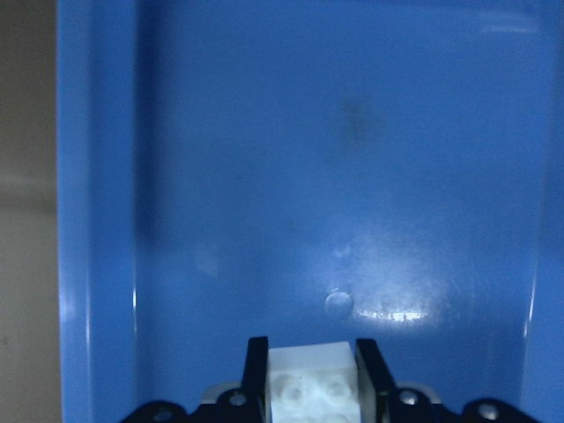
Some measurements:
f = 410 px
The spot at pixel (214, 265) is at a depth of 20.7cm.
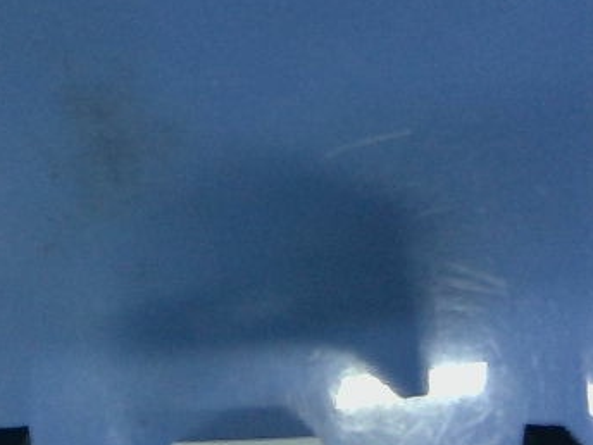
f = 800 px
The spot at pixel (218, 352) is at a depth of 17.3cm.
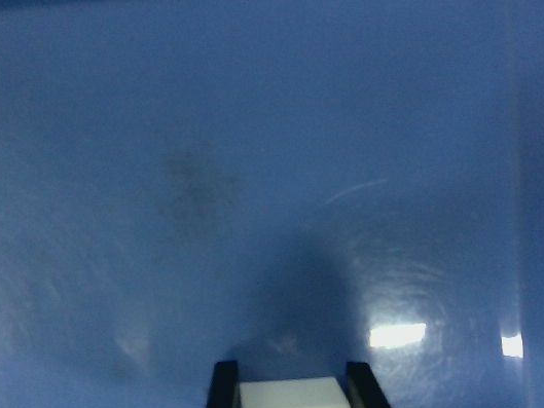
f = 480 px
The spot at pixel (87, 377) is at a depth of 15.4cm.
